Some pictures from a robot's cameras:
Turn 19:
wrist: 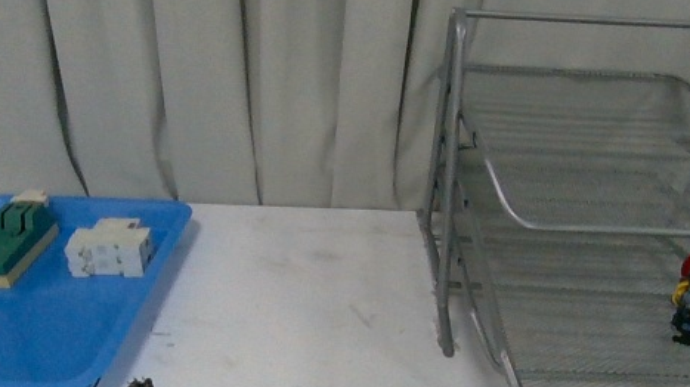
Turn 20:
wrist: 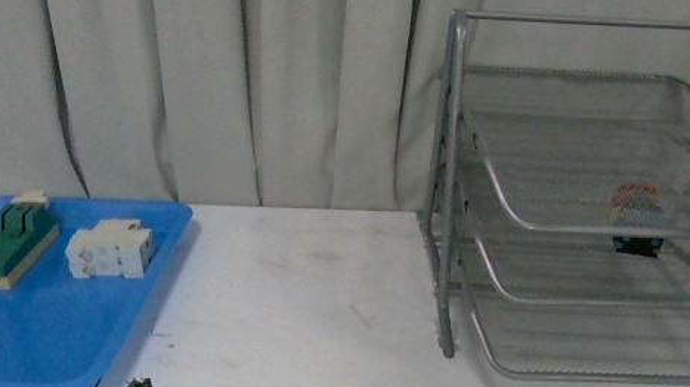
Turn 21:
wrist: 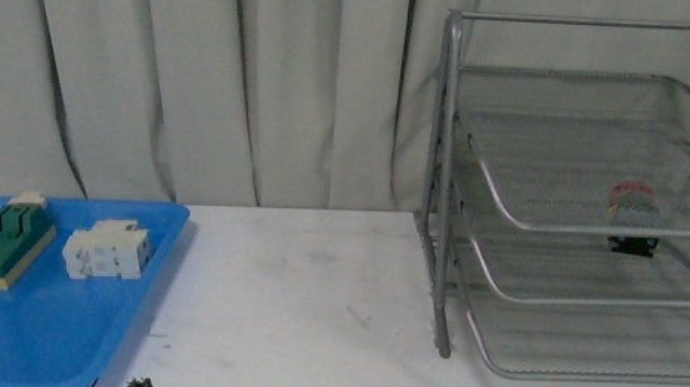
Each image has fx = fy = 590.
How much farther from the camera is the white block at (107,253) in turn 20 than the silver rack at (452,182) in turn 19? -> 93 millimetres.
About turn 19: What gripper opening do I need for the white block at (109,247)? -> 87 millimetres.
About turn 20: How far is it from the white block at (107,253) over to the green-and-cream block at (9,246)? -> 106 millimetres.
